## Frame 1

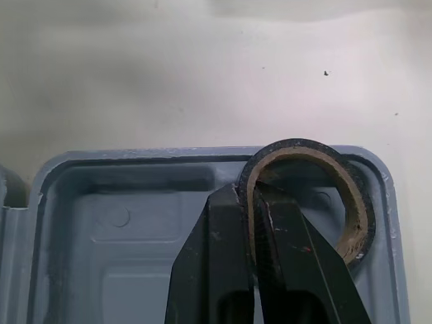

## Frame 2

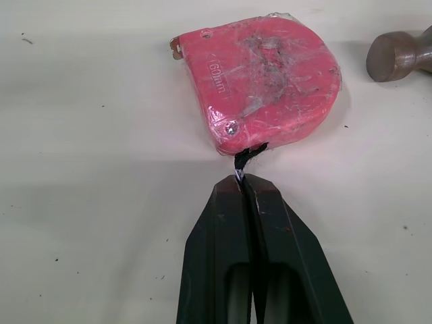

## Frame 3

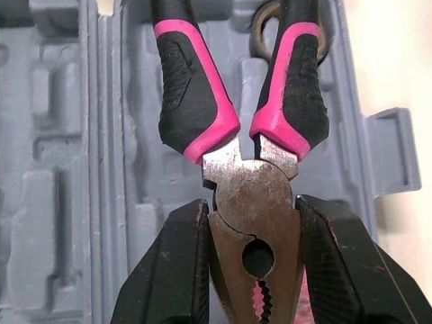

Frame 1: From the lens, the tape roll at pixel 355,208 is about 96mm away.
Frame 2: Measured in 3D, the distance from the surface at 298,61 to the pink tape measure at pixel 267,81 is 16mm.
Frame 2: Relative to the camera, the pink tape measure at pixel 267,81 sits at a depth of 95mm.
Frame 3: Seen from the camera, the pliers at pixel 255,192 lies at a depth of 90mm.
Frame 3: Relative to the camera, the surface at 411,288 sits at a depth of 60mm.
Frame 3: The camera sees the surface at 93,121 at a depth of 170mm.
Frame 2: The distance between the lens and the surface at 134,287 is 91mm.
